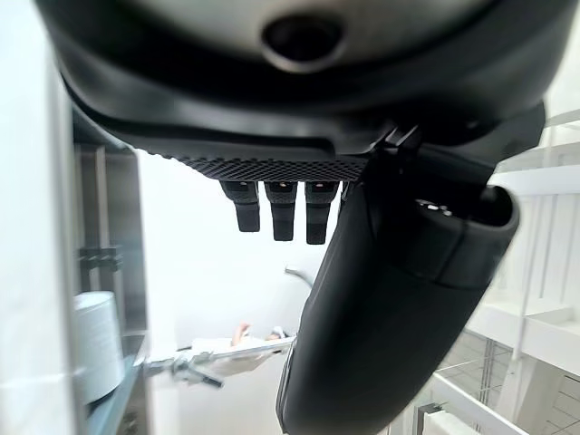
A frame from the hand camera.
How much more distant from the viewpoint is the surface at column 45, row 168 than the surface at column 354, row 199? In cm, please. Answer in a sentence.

My estimate is 12.0 cm.

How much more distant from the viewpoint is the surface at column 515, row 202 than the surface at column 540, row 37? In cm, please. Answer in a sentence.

My estimate is 2.0 cm.

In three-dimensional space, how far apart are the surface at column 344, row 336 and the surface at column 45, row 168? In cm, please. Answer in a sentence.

It's about 22.9 cm.

